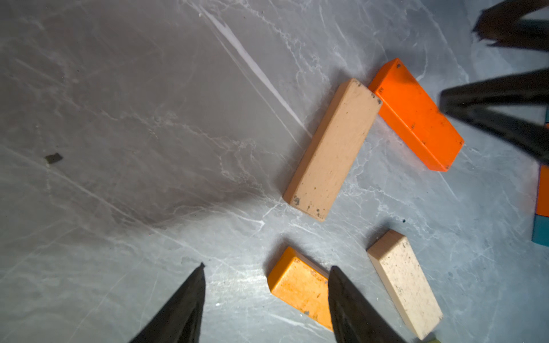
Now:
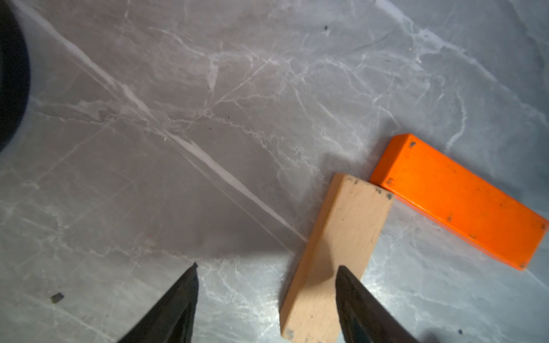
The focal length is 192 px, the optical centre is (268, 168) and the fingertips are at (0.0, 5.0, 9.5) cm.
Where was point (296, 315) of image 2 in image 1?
[303, 187]
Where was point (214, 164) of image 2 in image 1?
[244, 52]
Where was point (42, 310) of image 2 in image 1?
[31, 171]
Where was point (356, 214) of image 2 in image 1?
[355, 111]
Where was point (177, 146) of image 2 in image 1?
[210, 25]
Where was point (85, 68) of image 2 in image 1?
out of view
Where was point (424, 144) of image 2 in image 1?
[405, 68]
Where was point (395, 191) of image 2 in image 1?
[383, 99]
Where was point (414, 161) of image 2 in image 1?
[398, 78]
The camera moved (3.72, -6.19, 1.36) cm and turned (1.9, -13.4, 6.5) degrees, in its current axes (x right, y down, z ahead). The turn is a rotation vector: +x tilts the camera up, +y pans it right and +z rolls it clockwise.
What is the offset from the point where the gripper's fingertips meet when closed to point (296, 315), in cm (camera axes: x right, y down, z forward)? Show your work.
In image 1: (303, 187)
Lens distortion: small
Without the rotation = (303, 187) rotated by (-1.9, 13.4, -6.5) degrees = (355, 188)
Disparity in y = 188 − 315 = -127 px
Pixels from centre = 188 − 168 = 20 px
Depth = (focal length × move down − pixels from centre × move ahead) ÷ disparity = (192 × (-6.19) − 20 × 1.36) ÷ (-127) = (-1188.48 − 27.2) ÷ (-127) = -1215.68 ÷ (-127) = 9.6 cm
Right of the camera ≈ 1.4 cm
Down from the camera ≈ 6.9 cm
Offset = (right, down, depth) − fingertips = (1.4, 6.9, 9.6) − (0.0, 5.0, 9.5) = (1.4, 1.9, 0.1) cm
Between the fingers? maybe
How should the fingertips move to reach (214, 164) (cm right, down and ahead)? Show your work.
In image 1: (244, 52)
Lens distortion: small
Without the rotation = (244, 52) rotated by (-1.9, 13.4, -6.5) degrees = (277, 62)
Disparity in y = 62 − 164 = -102 px
Pixels from centre = 62 − 168 = -106 px
Depth = (focal length × move down − pixels from centre × move ahead) ÷ disparity = (192 × (-6.19) − (-106) × 1.36) ÷ (-102) = (-1188.48 − (-144.16)) ÷ (-102) = -1044.32 ÷ (-102) = 10.2 cm
Right of the camera = (x − centre x) × depth ÷ focal length = (214 − 268) × 10.2 ÷ 192 = -2.9 cm
Down from the camera = (y − centre y) × depth ÷ focal length = (164 − 168) × 10.2 ÷ 192 = -0.2 cm
Offset = (right, down, depth) − fingertips = (-2.9, -0.2, 10.2) − (0.0, 5.0, 9.5) = (-2.9, -5.2, 0.7) cm
Between the fingers? no
